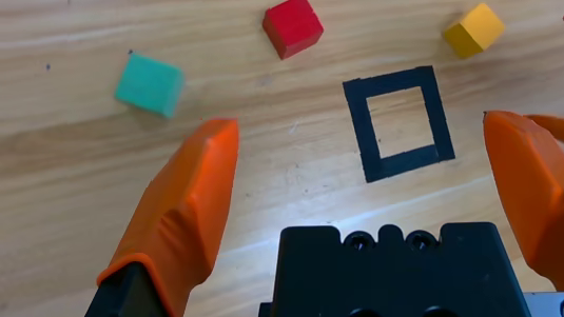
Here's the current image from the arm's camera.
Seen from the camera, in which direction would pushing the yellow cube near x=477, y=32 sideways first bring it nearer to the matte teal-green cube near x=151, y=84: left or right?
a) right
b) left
b
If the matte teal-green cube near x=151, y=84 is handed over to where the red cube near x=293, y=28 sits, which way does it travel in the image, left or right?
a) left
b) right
b
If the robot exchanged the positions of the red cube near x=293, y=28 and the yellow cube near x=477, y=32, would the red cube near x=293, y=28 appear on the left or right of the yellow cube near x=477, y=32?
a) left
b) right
b
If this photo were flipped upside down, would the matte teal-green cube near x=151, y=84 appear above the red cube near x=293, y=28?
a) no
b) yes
b
